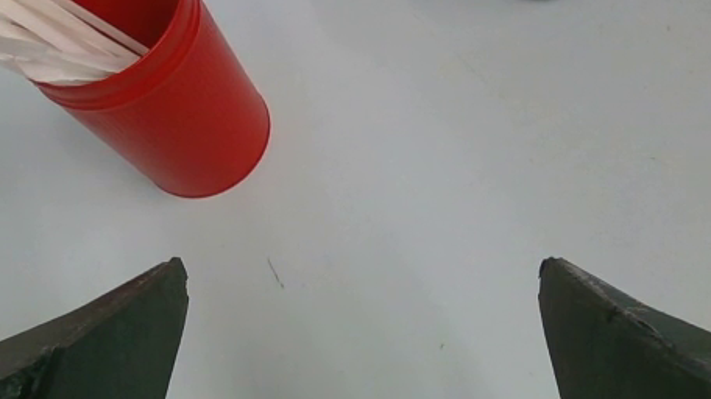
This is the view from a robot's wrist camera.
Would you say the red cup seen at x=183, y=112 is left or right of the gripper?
I'm going with left.
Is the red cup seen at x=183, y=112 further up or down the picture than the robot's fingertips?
The red cup seen at x=183, y=112 is further up in the picture.
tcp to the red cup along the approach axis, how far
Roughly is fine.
191 mm more.
